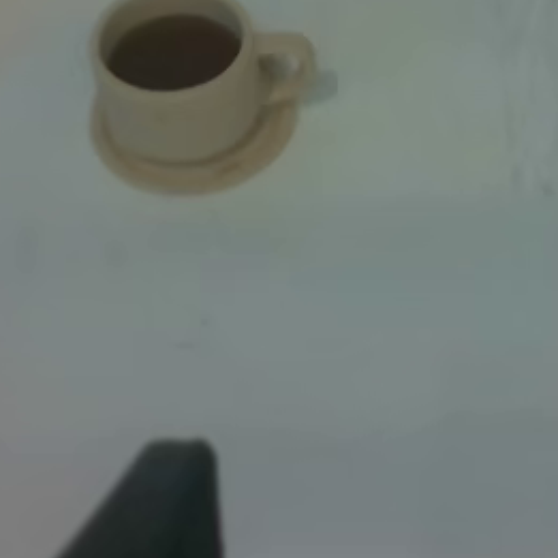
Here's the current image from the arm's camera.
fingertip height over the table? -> I'd estimate 25.3cm.
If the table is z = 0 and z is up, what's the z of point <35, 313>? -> Its height is 0.0cm.
